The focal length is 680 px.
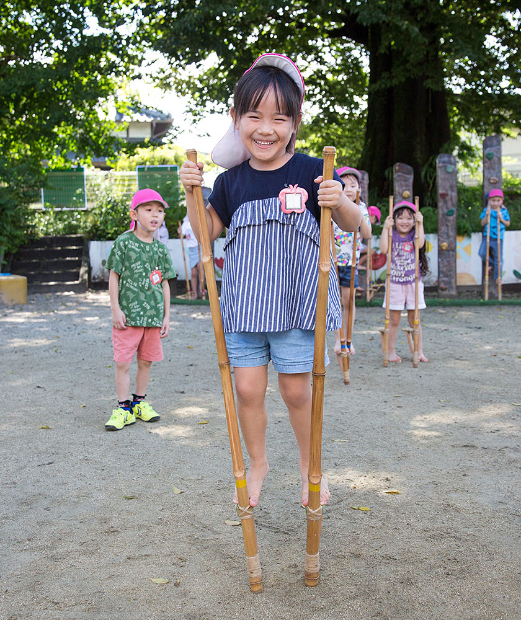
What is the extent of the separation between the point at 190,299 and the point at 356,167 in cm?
799

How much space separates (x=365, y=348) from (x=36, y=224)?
40.0 ft

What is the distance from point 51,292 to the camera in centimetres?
1566

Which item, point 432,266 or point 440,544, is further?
point 432,266

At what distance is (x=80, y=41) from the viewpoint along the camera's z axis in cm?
1506

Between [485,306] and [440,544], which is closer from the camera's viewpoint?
[440,544]

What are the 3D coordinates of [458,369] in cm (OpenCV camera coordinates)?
(198, 59, 685)

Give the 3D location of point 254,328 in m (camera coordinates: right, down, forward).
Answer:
(-0.02, 0.08, 2.88)

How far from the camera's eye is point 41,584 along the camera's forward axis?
2.70 metres

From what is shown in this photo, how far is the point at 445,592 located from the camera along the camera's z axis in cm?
258

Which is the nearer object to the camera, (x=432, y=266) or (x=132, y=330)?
(x=132, y=330)

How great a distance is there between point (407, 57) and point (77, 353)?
10.1m

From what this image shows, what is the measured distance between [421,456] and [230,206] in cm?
208

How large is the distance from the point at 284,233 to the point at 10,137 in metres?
16.6

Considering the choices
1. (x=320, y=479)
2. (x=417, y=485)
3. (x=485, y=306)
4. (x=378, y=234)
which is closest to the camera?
(x=320, y=479)

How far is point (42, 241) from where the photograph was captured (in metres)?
17.5

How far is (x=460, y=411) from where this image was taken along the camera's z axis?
5234mm

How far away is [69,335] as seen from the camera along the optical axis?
31.3ft

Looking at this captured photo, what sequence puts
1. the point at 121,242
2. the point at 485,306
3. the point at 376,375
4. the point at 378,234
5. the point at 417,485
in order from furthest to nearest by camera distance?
the point at 378,234
the point at 485,306
the point at 376,375
the point at 121,242
the point at 417,485

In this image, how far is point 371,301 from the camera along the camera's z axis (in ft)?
40.9

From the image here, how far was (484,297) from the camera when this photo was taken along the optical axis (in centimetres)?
1231

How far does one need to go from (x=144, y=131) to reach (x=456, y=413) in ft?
145

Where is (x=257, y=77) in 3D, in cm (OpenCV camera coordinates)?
(-1, -98, 289)
